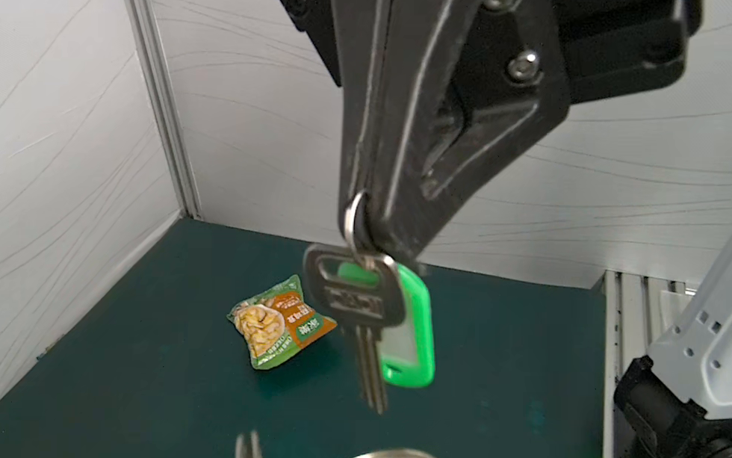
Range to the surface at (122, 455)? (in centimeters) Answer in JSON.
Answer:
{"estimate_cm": 54.9}
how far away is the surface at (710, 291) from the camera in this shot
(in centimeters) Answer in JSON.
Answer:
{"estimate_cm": 44.2}
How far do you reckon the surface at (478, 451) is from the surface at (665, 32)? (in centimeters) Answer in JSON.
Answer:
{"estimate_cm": 51.8}
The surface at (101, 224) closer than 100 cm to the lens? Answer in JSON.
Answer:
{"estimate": true}
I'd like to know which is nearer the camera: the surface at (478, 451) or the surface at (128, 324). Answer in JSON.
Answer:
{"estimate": "surface at (478, 451)"}
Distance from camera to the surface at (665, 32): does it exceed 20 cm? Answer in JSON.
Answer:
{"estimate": false}
